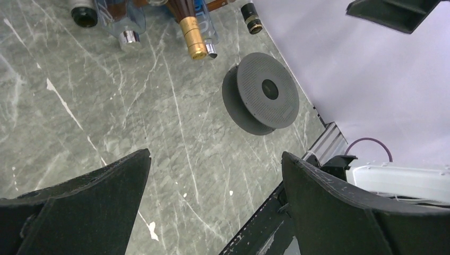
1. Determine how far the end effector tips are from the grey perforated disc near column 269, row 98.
The gap is 44.7cm.
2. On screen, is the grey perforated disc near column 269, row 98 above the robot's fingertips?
Yes.
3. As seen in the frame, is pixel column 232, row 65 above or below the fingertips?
Pixel column 232, row 65 appears above the fingertips in the frame.
